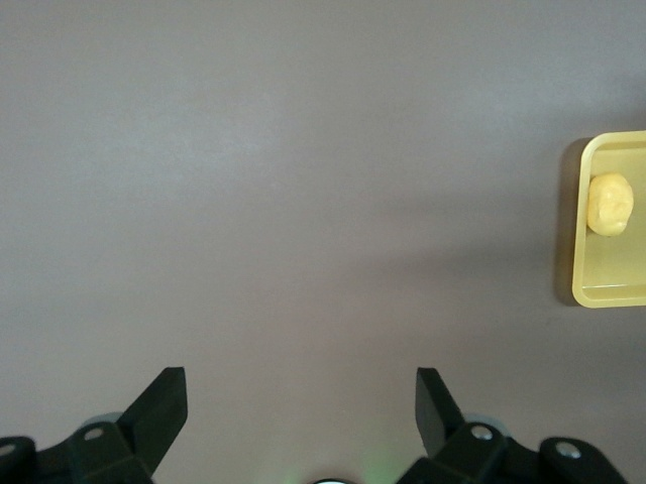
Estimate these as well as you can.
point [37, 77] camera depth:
572 mm
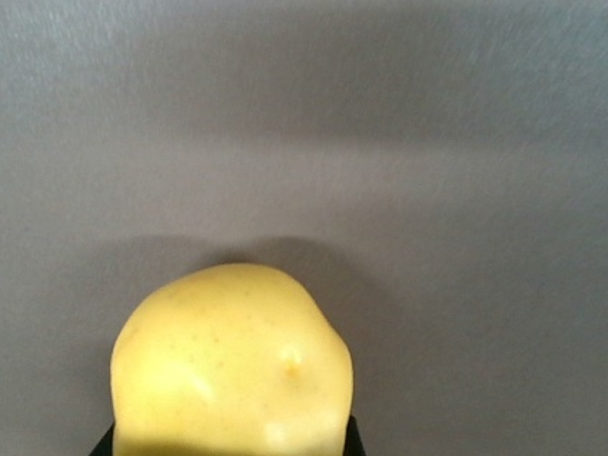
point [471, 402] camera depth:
169 mm
